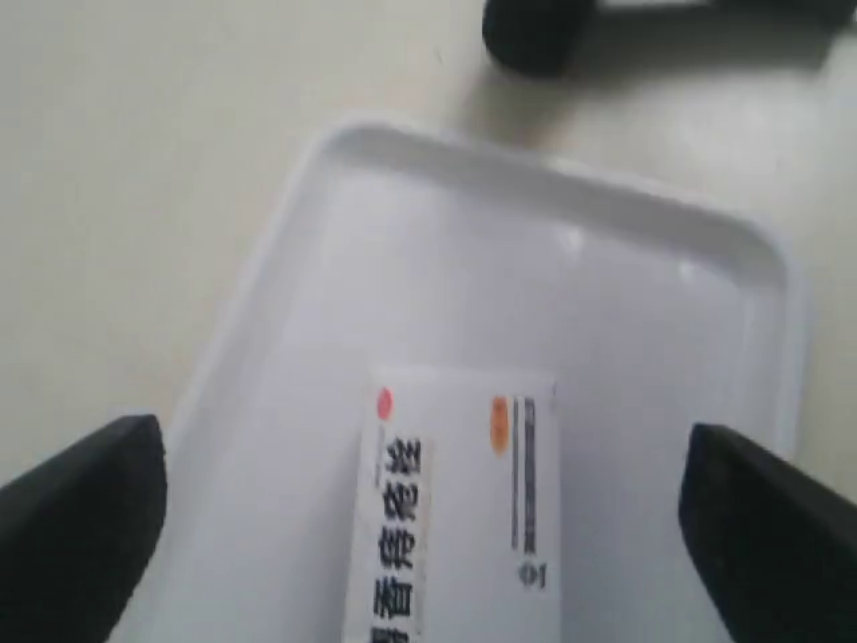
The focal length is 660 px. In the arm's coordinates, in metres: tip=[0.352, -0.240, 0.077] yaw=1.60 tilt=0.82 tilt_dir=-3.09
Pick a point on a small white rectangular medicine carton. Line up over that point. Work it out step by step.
Small white rectangular medicine carton: at (455, 509)
Where the gripper would land: (436, 511)
Gap right in the image ≈ 0.005 m
Gap up in the image ≈ 0.000 m
Image right, in the arm's axes = (cos(yaw), sin(yaw)) = (cos(1.60), sin(1.60)) = (-0.029, 1.000)
Image up, in the arm's axes = (-sin(yaw), cos(yaw)) = (-1.000, -0.029)
Move = gap right × image right + gap up × image up = 0.005 × (-0.029, 1.000) + 0.000 × (-1.000, -0.029) = (0.000, 0.005) m
Target = tip + move = (0.352, -0.240) + (0.000, 0.005) = (0.352, -0.235) m
Distance to move = √(0.000² + 0.005²) = 0.005 m
Lined up before the move (within 0.02 m)? 0.005 < 0.02, so yes
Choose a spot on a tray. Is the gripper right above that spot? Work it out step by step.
Tray: at (750, 308)
Where the gripper would land: (436, 511)
Gap right in the image ≈ 0.111 m
Gap up in the image ≈ 0.074 m
Image right, in the arm's axes = (cos(yaw), sin(yaw)) = (cos(1.60), sin(1.60)) = (-0.029, 1.000)
Image up, in the arm's axes = (-sin(yaw), cos(yaw)) = (-1.000, -0.029)
Move = gap right × image right + gap up × image up = 0.111 × (-0.029, 1.000) + 0.074 × (-1.000, -0.029) = (-0.077, 0.109) m
Target = tip + move = (0.352, -0.240) + (-0.077, 0.109) = (0.275, -0.131) m
Distance to move = √((-0.077)² + 0.109²) = 0.133 m
Lined up (within 0.02 m)? 0.133 ≥ 0.02, so no
